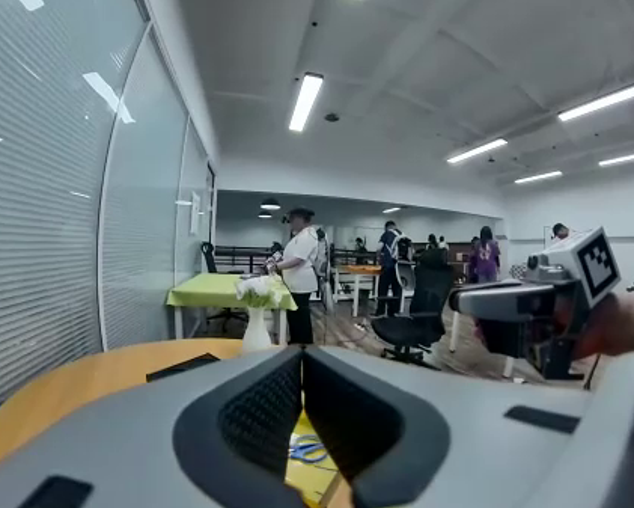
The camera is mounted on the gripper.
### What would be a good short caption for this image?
Gripper's view of a busy workspace

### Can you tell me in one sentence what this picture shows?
A gripper's dark jaws are in the foreground of a bright indoor workspace where several people are standing around tables and chairs.

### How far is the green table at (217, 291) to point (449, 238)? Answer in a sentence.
The distance of the green table at (217, 291) from point (449, 238) is about 7.02 m.

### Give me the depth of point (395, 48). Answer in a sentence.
Point (395, 48) has a depth from the camera of 2.31 m.

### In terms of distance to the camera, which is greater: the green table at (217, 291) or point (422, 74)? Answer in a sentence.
When the green table at (217, 291) and point (422, 74) are compared by camera distance, the farther is point (422, 74).

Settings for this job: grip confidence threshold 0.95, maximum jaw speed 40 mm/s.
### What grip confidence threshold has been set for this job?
The grip confidence threshold is set to 0.95.

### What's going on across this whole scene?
The view looks out over a gripper's dark jaws into a large white room with bright ceiling lights and a glass wall with blinds on the left. Several people stand around the room, one of them in a white top beside a table with a green covering. On the right, a hand is near another device that carries a black-and-white square marker.

